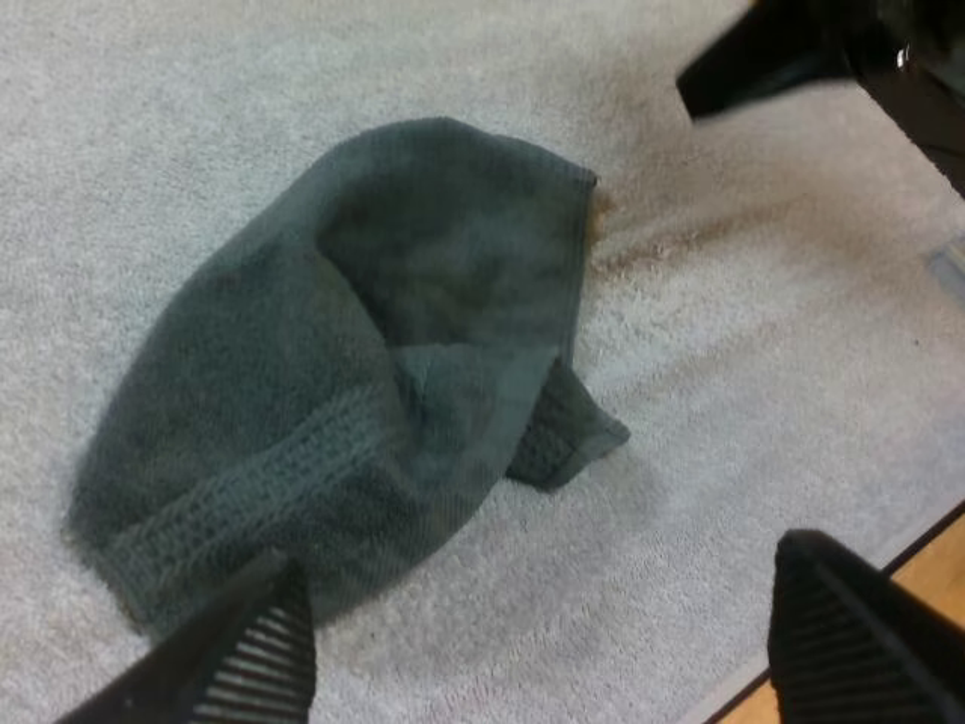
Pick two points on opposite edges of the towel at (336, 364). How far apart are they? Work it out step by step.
Physical size: about 17.4 cm
Opposite edges: (253, 221), (441, 545)
Apparent size = sqrt((441 - 253)^2 + (545 - 221)^2) = 375 px
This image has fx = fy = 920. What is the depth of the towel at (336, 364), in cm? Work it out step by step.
Depth = focal length * physical size / apparent size = 920 * 17.4 / 375 = 42.7 cm
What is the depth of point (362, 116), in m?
0.491
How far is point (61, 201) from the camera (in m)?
0.401
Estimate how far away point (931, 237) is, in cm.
61.4
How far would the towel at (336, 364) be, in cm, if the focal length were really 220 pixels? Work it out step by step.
Depth = focal length * physical size / apparent size = 220 * 17.4 / 375 = 10.2 cm
